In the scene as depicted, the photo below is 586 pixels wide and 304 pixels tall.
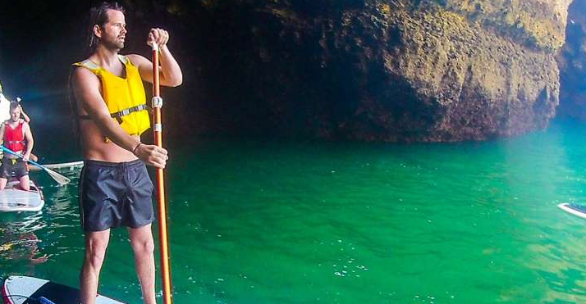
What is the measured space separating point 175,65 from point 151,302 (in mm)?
1804

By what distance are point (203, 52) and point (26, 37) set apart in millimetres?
11576

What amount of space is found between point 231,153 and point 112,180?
407 inches

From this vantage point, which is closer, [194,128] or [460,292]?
[460,292]

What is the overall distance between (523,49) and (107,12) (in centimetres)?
1533

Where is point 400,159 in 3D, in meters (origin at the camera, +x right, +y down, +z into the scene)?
(2.40, 0.18, 13.53)

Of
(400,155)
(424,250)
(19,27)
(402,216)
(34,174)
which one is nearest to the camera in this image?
(424,250)

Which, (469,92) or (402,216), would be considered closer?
(402,216)

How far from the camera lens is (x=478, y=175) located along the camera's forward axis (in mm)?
11755

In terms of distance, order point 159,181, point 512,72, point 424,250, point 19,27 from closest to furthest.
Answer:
point 159,181, point 424,250, point 512,72, point 19,27

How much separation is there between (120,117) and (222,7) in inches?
464

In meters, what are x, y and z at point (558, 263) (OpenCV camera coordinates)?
(2.95, 1.26, 6.81)

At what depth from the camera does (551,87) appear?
18548mm

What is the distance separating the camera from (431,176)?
38.0 ft

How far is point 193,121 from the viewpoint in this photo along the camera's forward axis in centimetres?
1784

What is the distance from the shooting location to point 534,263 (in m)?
6.78

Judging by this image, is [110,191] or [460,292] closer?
[110,191]

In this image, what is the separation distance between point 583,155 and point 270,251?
11028 mm

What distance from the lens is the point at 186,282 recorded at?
19.2ft

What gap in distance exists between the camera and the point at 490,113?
53.7 feet

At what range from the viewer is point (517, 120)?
57.4ft

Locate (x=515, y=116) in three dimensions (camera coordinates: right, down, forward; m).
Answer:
(6.21, -0.97, 17.28)

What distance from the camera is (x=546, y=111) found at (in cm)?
1895
